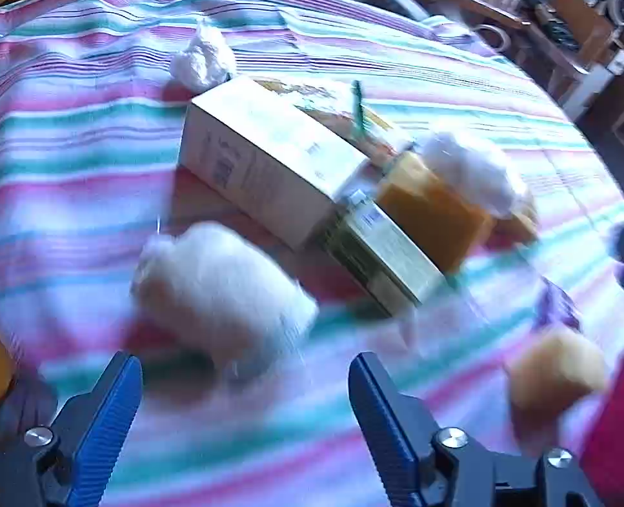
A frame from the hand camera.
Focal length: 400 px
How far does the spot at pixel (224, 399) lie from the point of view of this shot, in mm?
172 mm

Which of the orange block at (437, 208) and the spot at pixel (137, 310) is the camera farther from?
the orange block at (437, 208)

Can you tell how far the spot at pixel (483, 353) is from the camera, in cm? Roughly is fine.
25 cm

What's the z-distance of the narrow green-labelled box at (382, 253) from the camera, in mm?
218 mm

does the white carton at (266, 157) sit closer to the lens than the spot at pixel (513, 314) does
yes

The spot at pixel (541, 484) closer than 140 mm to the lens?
yes

